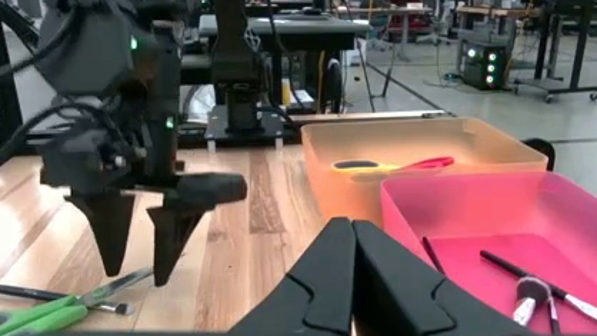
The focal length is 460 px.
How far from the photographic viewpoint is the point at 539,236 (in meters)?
0.47

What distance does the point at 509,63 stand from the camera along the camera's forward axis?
460.9 cm

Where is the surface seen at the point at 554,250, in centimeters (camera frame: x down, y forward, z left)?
(8.1, 44.5, -25.1)

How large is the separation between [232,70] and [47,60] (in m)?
0.41

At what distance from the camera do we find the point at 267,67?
78.7 cm

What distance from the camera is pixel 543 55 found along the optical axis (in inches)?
177.72

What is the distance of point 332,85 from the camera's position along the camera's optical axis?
1636 millimetres

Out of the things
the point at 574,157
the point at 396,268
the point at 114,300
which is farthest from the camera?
the point at 574,157

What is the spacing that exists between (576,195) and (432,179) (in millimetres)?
136

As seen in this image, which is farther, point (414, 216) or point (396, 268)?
point (414, 216)

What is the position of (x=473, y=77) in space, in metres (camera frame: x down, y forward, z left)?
(-0.950, 4.796, -1.843)

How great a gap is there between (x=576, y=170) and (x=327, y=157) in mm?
2626

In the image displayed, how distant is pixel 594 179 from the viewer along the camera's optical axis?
260.8 centimetres

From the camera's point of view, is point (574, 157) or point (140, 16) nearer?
point (140, 16)

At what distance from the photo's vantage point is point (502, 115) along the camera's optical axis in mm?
3845

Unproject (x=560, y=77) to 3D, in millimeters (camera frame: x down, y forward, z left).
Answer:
(-929, 4654, -2701)

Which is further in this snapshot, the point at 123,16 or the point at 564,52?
the point at 564,52

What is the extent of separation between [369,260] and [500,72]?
16.557 feet

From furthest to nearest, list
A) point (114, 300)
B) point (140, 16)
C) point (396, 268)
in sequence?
point (114, 300) > point (140, 16) > point (396, 268)

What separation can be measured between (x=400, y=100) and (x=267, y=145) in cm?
356.3

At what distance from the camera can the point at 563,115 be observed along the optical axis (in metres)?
3.82

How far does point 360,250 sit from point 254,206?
1.537ft

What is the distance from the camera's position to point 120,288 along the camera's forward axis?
1.294 ft
